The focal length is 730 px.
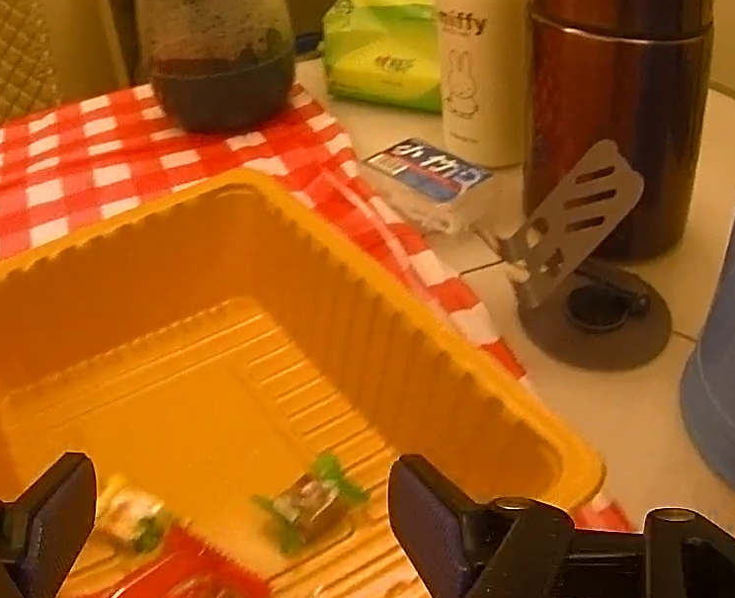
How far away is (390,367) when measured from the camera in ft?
1.054

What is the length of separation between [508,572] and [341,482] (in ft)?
0.740

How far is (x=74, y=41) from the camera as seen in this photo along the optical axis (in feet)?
4.294

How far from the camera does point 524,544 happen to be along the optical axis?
86 millimetres

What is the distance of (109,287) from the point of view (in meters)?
0.377

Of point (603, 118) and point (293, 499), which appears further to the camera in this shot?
point (603, 118)

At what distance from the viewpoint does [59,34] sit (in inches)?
50.69

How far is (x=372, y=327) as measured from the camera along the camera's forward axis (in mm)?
327

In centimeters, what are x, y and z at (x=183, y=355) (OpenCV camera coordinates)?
(-9.7, 3.0, 38.4)

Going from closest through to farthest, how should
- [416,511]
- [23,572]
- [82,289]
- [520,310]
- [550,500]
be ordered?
[23,572] → [416,511] → [550,500] → [82,289] → [520,310]

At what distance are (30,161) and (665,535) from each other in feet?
2.019

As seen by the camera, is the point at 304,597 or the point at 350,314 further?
the point at 350,314

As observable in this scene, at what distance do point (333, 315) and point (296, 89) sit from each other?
1.147ft

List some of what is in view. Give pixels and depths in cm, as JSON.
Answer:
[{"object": "red packet", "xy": [171, 597], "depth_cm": 24.1}, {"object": "green-ended sweet", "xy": [309, 498], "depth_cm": 29.3}]

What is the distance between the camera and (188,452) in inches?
13.17

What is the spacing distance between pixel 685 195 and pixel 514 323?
0.137 meters

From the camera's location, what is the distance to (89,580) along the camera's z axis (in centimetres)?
27.7

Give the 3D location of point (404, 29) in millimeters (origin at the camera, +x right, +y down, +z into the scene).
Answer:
(35, -220, 582)
